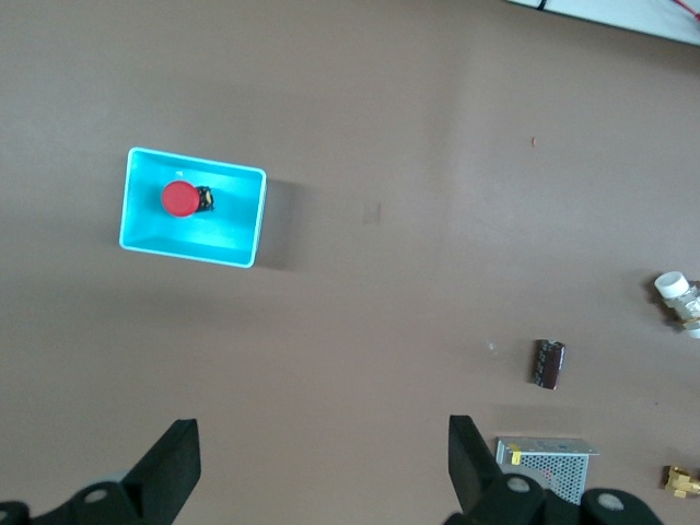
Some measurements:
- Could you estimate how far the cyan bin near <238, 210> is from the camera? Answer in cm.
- Approximately 53.3cm.
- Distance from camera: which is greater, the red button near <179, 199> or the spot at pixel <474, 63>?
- Probably the spot at pixel <474, 63>.
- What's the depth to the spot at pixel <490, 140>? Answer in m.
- Roughly 0.541m.
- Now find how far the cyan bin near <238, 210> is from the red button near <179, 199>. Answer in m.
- I'd say 0.090m.
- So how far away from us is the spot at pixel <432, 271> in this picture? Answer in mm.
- I'd say 562mm.
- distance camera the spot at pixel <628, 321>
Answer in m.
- Maybe 0.594m.
